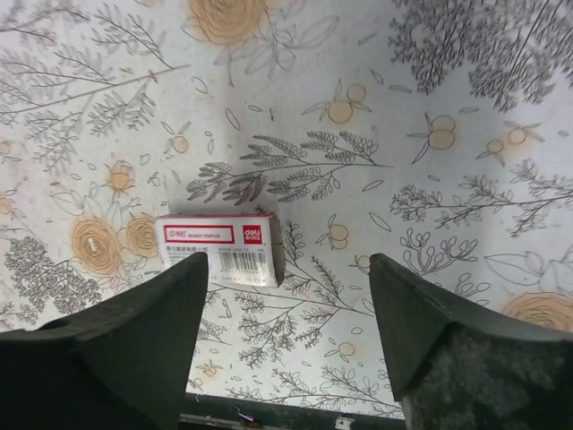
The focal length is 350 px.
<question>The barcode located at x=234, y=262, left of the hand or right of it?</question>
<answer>left</answer>
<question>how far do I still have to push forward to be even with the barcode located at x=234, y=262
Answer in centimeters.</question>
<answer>1.8</answer>
